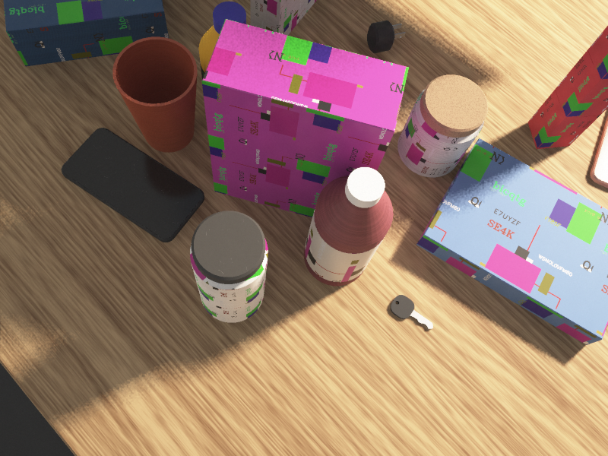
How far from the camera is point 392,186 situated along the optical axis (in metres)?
0.677

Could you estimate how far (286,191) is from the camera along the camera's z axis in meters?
0.609

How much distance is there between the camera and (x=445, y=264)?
649 mm

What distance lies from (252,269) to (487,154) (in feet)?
1.084

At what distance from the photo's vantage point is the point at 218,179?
24.59 inches

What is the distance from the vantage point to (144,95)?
0.644 m

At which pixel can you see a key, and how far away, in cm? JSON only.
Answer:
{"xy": [407, 310], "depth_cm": 62.3}

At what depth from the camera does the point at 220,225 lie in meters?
0.483

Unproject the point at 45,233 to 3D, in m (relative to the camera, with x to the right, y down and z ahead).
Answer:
(-0.266, 0.006, 0.622)

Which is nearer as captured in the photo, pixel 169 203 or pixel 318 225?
pixel 318 225

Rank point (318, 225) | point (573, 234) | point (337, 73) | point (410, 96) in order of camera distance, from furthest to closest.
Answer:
point (410, 96), point (573, 234), point (318, 225), point (337, 73)

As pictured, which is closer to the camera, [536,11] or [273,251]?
[273,251]

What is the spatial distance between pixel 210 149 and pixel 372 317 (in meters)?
0.234

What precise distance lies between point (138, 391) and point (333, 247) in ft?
0.766

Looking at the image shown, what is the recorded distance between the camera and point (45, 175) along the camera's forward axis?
0.645 metres

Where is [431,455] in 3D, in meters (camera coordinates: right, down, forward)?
(0.121, 0.217, 0.577)

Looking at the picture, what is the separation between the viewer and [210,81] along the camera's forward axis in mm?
465

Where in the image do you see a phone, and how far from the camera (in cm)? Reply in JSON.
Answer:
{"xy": [134, 184], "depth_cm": 64.2}

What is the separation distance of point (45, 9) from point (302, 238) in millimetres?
369
